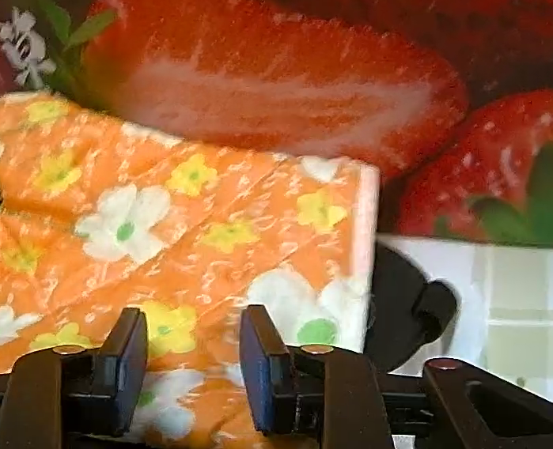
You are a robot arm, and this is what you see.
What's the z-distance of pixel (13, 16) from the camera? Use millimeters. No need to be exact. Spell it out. two hundred thirty-one millimetres
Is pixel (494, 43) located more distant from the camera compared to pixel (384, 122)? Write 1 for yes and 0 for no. 0
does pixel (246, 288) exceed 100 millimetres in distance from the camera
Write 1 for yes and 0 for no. 1
